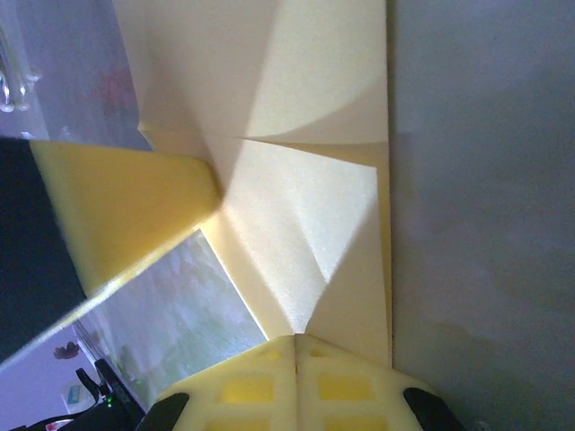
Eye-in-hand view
Prompt: From the camera, how far is the sheet at x=296, y=224 in centimeters?
Response: About 8.0 centimeters.

